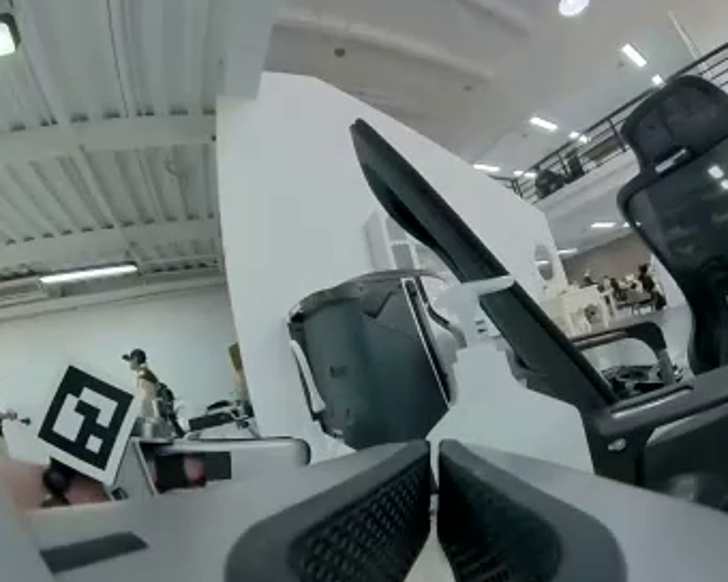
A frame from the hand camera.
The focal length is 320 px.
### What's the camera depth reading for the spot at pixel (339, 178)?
Depth: 2.87 m.

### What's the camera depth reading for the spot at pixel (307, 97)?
Depth: 2.99 m.

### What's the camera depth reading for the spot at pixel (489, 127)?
Depth: 6.46 m.

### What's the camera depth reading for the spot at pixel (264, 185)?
Depth: 1.76 m.

